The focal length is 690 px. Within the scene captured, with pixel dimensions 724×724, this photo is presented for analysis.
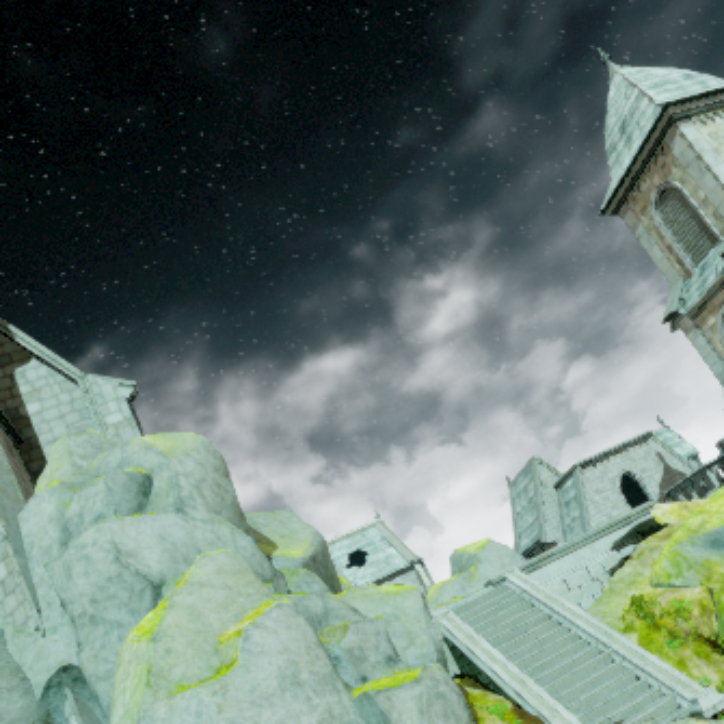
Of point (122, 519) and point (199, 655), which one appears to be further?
point (122, 519)

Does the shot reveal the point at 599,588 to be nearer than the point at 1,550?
No

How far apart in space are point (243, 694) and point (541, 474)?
4076cm

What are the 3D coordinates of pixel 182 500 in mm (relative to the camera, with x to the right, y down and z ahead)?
(-3518, 2807, 13427)

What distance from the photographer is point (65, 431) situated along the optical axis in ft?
63.7

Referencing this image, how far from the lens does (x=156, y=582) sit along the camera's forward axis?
12018mm

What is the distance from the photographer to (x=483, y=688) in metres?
16.2

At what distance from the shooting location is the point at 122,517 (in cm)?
1266

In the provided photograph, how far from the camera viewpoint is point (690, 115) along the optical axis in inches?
1144

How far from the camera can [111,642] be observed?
11751 mm

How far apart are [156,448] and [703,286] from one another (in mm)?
23350

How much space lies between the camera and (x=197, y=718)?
8105 millimetres

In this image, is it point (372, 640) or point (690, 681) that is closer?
point (372, 640)

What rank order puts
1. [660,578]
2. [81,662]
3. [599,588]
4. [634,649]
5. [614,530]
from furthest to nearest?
[614,530] > [599,588] > [660,578] > [634,649] > [81,662]

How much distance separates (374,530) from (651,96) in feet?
138

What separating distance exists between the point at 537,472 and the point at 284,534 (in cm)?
3281

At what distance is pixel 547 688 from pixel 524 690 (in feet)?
1.91

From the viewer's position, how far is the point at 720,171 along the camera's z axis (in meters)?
27.8

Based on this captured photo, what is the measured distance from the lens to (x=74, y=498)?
13.7 meters

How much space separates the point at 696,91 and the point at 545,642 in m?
24.3

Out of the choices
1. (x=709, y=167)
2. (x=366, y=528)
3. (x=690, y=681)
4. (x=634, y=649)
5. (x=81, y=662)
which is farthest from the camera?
(x=366, y=528)

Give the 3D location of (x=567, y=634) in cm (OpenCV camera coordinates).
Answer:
(520, 692, 1636)

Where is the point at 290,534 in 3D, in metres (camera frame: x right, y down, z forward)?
(-1.80, 4.47, 17.06)
